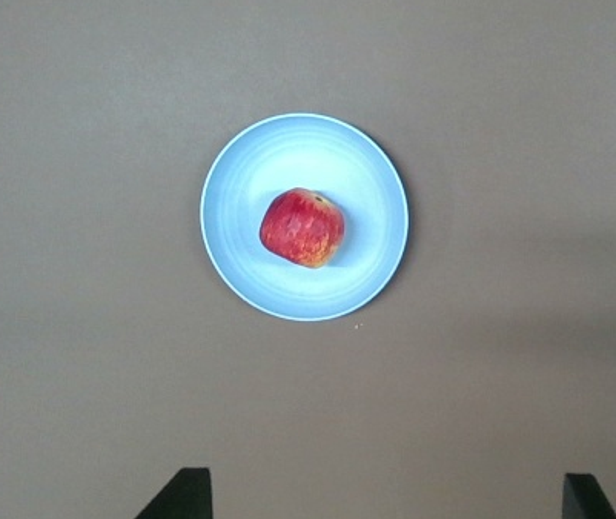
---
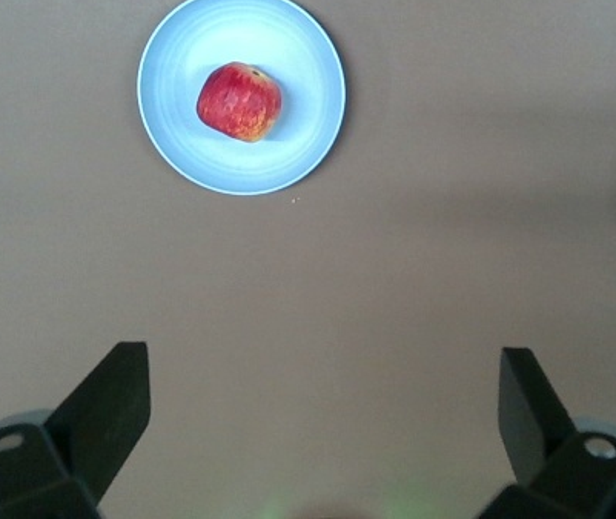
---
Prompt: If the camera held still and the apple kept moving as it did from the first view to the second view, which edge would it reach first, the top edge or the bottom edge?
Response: the top edge

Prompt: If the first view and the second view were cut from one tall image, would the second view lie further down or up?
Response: down

